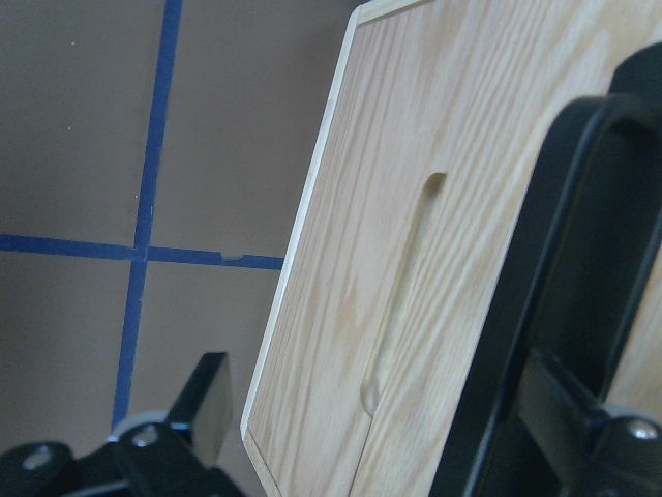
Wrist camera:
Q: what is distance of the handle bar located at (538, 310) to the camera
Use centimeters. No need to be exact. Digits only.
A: 13
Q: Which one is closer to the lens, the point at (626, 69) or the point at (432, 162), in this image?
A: point at (626, 69)
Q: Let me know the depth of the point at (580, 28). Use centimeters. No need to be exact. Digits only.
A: 17
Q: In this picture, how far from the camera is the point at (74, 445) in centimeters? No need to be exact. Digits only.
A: 34
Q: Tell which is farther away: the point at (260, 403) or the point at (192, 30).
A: point at (260, 403)
